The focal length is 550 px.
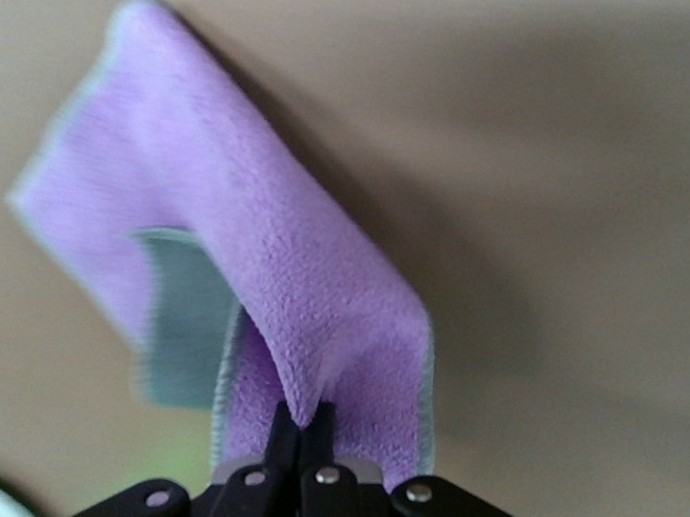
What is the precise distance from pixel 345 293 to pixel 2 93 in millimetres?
207

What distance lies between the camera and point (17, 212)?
289mm

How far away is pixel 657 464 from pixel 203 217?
0.581 ft

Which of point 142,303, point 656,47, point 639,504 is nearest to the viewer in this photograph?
point 656,47

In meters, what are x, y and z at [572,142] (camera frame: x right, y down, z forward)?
(0.064, -0.033, 0.155)

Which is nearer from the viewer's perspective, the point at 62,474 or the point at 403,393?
the point at 403,393

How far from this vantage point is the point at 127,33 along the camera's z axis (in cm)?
19.8

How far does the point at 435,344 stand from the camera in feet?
0.689

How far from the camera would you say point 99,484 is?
401 millimetres

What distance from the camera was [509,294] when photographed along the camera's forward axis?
0.187m

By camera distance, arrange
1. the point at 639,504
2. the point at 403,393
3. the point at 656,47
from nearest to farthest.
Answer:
the point at 656,47 < the point at 403,393 < the point at 639,504

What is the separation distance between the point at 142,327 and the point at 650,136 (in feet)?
0.762

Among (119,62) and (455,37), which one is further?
(119,62)

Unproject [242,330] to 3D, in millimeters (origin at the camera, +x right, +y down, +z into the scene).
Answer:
(-30, 21, 164)

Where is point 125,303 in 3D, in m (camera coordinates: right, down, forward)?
(-0.108, 0.022, 0.272)

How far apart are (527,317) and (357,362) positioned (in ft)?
0.213

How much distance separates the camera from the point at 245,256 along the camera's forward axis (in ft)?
0.533

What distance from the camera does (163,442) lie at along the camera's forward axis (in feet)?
1.094

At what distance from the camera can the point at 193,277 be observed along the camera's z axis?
23.9 cm

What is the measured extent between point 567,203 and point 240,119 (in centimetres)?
10.7

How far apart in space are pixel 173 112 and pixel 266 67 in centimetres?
3.8

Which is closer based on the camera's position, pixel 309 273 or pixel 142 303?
pixel 309 273

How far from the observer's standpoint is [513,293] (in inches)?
7.32
